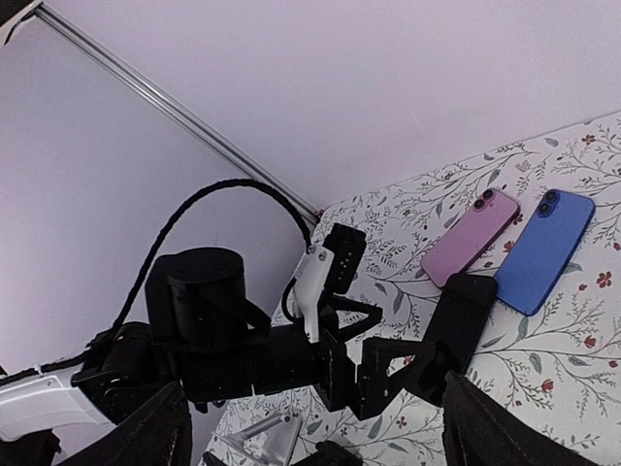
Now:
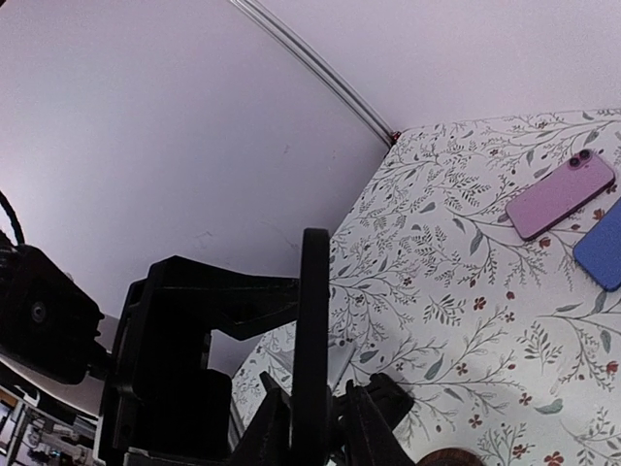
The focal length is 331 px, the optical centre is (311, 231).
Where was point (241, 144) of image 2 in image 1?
[172, 241]
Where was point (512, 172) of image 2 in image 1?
[424, 227]
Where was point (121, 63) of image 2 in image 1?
[56, 168]
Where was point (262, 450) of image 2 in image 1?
on the gripper
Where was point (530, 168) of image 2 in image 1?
[440, 220]
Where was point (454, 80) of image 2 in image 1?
[360, 152]
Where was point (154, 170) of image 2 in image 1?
[94, 272]
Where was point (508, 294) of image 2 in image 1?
hidden
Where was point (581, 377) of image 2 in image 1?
[518, 403]
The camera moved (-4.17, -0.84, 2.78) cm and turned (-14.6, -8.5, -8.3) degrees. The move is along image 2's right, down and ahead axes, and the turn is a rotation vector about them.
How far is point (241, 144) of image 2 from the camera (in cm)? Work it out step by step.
In image 1: (172, 241)
Lens distortion: too large to triangulate
Depth ≈ 66.6 cm
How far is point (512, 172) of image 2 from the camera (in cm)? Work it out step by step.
In image 1: (424, 227)
Lens distortion: too large to triangulate
Depth ≈ 40.8 cm
